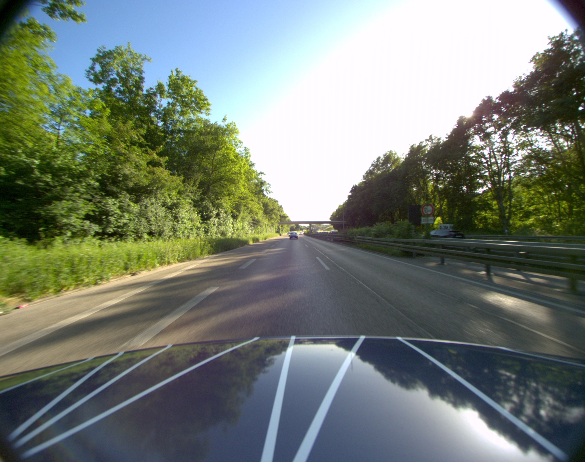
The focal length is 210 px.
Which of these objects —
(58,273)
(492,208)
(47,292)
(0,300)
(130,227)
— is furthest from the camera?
(492,208)

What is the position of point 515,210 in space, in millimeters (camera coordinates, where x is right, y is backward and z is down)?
(31080, -28774, -3203)

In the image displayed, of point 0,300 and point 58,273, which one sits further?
point 58,273

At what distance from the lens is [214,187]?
77.2 feet

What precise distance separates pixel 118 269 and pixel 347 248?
15972 millimetres

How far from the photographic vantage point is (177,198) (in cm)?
1702

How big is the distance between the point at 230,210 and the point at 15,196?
55.7 ft

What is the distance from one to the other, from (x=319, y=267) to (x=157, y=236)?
454 inches

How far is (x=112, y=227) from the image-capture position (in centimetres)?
1084

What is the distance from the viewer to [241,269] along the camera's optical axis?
9.21 metres

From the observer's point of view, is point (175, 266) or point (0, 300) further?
point (175, 266)

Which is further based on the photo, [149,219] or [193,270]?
[149,219]

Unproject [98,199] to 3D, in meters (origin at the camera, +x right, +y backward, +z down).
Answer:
(-10.21, -10.72, -1.78)

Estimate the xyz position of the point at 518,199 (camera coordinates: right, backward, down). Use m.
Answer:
(34.59, -31.57, -5.23)

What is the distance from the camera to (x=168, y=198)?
15431mm

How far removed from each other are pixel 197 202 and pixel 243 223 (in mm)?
16136

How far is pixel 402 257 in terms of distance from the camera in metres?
11.1

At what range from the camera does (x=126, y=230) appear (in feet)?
39.4

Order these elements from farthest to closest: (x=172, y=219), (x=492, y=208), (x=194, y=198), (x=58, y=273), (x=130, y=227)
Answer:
1. (x=492, y=208)
2. (x=194, y=198)
3. (x=172, y=219)
4. (x=130, y=227)
5. (x=58, y=273)

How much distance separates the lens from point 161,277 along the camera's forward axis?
7.97m

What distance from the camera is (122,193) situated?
11.4 m

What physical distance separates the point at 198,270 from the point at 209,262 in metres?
2.59

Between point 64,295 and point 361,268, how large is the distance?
32.5 feet
